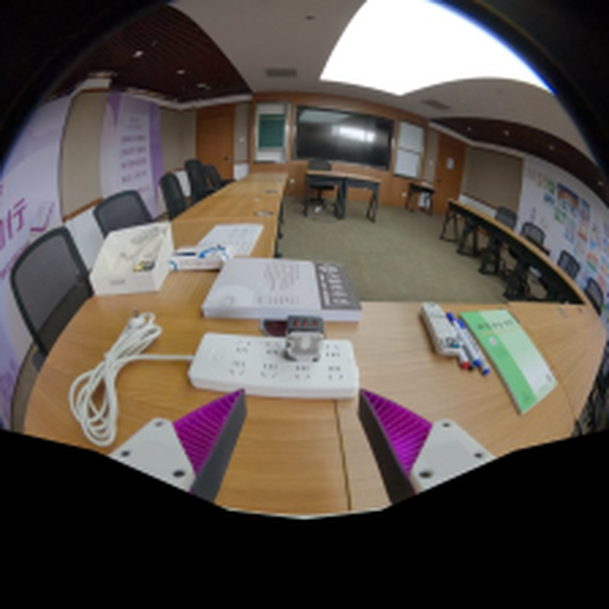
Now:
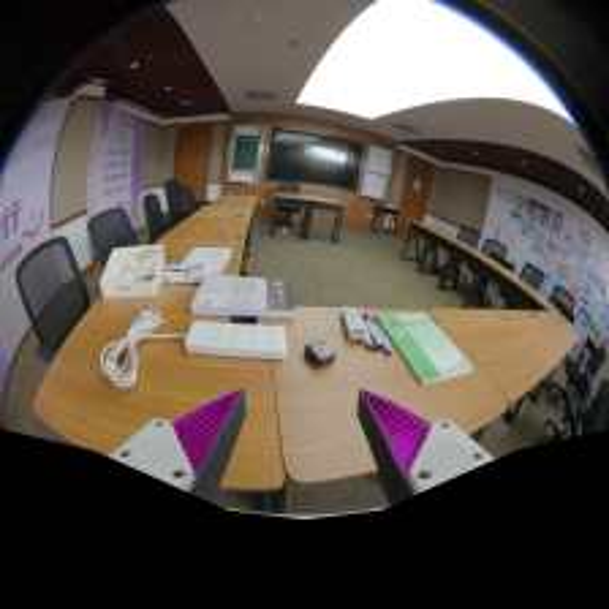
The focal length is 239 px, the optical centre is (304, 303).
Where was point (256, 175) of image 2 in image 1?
[284, 154]
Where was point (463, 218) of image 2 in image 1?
[498, 200]
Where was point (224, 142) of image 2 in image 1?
[247, 123]
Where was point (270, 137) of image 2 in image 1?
[296, 115]
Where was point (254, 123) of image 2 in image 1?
[277, 102]
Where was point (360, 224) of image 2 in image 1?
[395, 202]
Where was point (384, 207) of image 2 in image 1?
[419, 186]
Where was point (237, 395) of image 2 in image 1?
on the gripper
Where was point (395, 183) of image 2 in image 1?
[428, 161]
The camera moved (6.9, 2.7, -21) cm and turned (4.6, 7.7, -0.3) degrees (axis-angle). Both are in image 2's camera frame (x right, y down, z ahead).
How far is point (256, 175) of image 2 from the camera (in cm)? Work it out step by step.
In image 1: (284, 154)
Lens distortion: too large to triangulate
Depth by eye: about 488.6 cm
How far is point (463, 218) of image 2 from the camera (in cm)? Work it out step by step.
In image 1: (498, 200)
Lens distortion: too large to triangulate
Depth by eye: about 488.9 cm
